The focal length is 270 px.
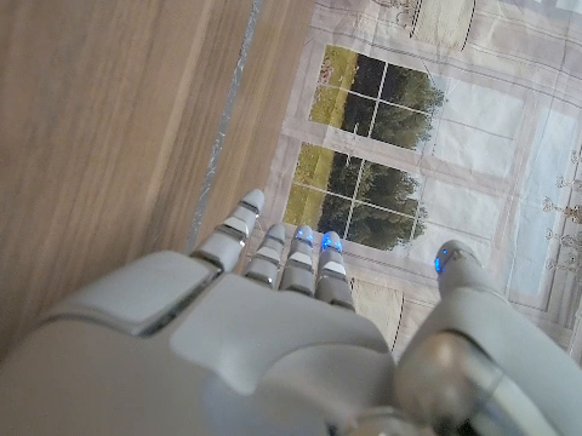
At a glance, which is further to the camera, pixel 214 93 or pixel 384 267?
pixel 384 267

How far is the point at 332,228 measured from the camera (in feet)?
1.719

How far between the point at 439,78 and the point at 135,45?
55.6 cm

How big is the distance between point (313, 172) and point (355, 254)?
17.2 cm

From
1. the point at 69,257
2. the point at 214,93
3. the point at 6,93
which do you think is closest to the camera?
the point at 6,93

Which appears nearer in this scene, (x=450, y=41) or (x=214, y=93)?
(x=214, y=93)

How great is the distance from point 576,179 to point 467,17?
1.240 feet

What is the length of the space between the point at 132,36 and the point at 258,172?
0.313 meters

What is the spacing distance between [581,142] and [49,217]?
796 millimetres

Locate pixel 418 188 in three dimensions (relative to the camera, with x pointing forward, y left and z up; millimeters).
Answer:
(511, -256, 54)

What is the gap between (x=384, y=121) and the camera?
20.69 inches

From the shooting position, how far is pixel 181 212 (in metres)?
0.240

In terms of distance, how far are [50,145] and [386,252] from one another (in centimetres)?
49.1

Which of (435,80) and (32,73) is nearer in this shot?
(32,73)

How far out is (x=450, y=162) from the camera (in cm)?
50.7

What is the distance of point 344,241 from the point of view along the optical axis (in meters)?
0.520

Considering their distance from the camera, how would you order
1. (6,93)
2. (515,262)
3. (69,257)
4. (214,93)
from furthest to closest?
(515,262), (214,93), (69,257), (6,93)

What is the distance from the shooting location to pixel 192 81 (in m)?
0.208

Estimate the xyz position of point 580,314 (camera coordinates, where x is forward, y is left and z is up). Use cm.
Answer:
(46.7, -57.9, -17.9)

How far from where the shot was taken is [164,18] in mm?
166

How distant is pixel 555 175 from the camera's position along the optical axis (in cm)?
48.8

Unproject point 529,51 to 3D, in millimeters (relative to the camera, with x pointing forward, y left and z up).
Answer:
(500, -482, 312)

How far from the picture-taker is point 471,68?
20.12 inches
